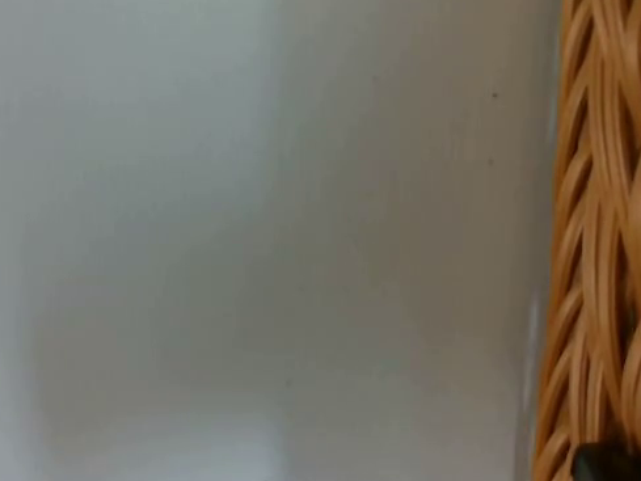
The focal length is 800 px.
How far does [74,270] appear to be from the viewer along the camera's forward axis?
0.363 ft

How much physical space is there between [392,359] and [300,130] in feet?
0.136

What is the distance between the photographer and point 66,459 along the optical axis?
0.375 feet

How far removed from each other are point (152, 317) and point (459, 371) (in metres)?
0.055

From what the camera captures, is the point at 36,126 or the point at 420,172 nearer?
the point at 36,126

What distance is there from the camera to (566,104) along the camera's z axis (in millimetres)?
122

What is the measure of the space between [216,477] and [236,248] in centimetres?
3.6

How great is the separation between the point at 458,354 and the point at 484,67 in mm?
49

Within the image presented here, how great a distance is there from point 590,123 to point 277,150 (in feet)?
0.148

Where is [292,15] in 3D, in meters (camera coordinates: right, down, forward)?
(-0.004, -0.032, 0.117)

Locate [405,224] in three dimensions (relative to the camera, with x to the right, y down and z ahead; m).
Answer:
(0.014, -0.003, 0.131)

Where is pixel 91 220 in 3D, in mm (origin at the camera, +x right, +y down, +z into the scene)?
(-31, -3, 111)

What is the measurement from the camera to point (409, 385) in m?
0.136

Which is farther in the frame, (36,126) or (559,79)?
(559,79)

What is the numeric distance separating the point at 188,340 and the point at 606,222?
0.062 m

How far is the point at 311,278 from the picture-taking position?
4.94 inches

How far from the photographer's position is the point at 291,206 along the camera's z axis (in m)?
0.122

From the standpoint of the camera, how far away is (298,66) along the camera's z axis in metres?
0.119

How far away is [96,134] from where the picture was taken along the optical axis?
109 mm

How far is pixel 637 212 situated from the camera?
102 mm
